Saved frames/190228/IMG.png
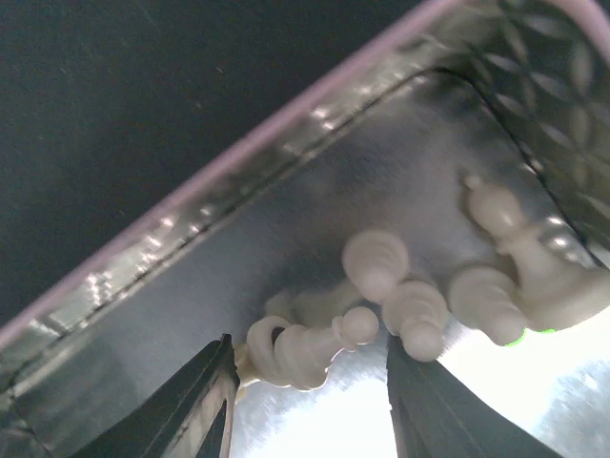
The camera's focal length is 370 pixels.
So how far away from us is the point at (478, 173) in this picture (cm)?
9.3 centimeters, roughly.
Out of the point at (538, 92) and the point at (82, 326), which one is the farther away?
The point at (82, 326) is more distant.
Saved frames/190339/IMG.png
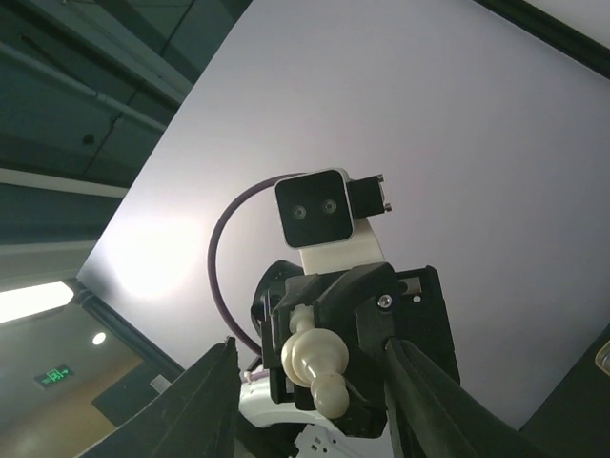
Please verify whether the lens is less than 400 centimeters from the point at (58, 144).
yes
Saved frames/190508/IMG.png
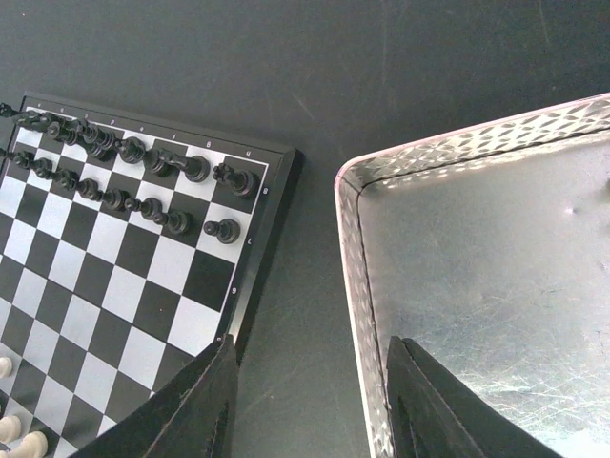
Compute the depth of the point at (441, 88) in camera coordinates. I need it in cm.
Maybe 21.0 centimeters.
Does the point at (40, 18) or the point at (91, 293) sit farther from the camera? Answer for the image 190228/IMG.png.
Farther: the point at (40, 18)
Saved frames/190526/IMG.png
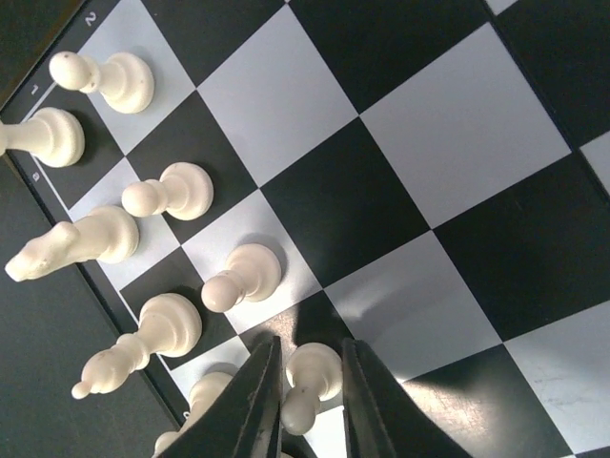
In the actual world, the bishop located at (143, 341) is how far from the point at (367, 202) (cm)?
Around 7.0 centimeters.
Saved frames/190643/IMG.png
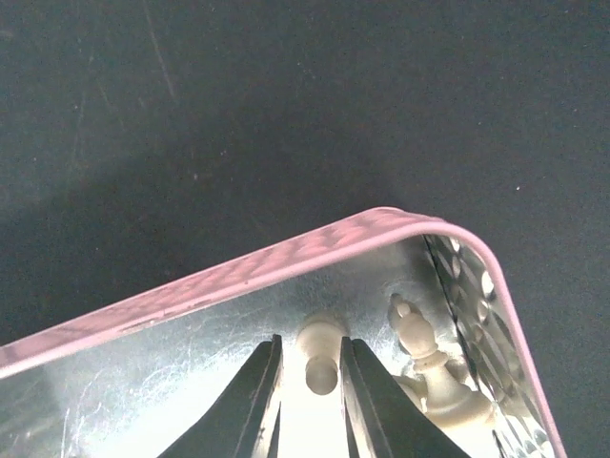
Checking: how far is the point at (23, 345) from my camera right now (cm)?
9.6 centimeters, roughly.
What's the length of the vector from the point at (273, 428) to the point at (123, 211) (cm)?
Roughly 7.9 centimeters in a straight line.
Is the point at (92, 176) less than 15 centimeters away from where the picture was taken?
yes
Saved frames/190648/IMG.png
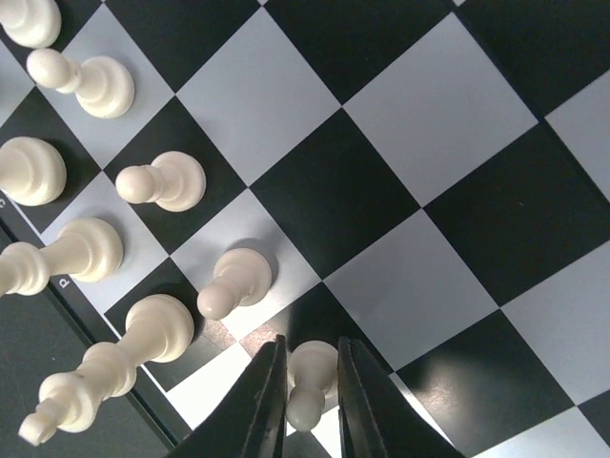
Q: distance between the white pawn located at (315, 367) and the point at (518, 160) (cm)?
I'd say 6.9 centimeters.
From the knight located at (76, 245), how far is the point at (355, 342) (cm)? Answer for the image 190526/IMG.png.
Somewhere around 7.6 centimeters.
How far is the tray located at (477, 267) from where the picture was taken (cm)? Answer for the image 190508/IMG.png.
It's roughly 18.9 centimeters from the lens.
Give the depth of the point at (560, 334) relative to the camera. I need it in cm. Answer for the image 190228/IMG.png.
9.3 centimeters from the camera.
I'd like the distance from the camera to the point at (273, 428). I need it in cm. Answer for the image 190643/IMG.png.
7.8 centimeters or so.
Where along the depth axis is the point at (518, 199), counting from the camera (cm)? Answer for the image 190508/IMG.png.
Around 18.6 centimeters.
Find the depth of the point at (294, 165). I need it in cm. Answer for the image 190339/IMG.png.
Looks like 81.2 centimeters.
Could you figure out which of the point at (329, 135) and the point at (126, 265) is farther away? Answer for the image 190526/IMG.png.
The point at (126, 265) is deeper.
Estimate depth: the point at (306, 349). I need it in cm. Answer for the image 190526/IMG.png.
Roughly 9.9 centimeters.
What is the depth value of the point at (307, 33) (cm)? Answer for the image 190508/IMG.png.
Looks like 24.7 centimeters.
